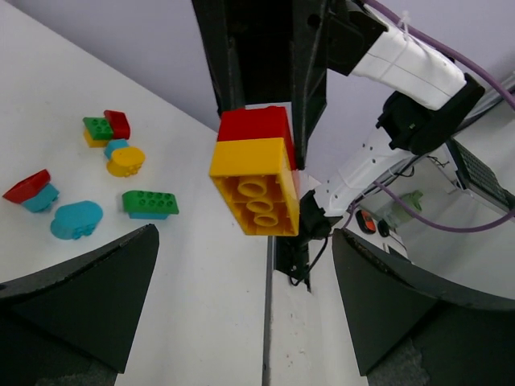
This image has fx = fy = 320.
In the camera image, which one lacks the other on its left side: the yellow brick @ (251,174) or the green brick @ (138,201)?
The green brick
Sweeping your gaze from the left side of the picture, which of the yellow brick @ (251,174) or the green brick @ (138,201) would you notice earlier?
The green brick
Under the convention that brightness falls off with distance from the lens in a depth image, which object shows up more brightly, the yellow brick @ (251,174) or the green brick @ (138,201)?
The yellow brick
